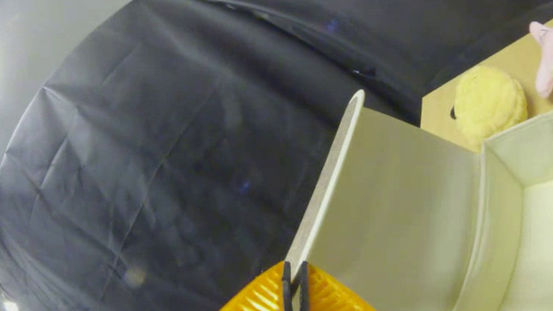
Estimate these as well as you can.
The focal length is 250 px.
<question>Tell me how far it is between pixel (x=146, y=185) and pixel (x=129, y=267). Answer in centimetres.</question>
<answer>Approximately 26.8 centimetres.</answer>
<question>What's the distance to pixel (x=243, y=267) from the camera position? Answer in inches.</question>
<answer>I'd estimate 22.5 inches.</answer>
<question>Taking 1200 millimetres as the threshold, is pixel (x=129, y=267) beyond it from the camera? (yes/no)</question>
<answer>no</answer>
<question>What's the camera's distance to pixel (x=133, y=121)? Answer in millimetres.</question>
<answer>I'd say 634 millimetres.</answer>
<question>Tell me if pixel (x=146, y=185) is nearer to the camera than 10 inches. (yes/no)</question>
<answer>no</answer>
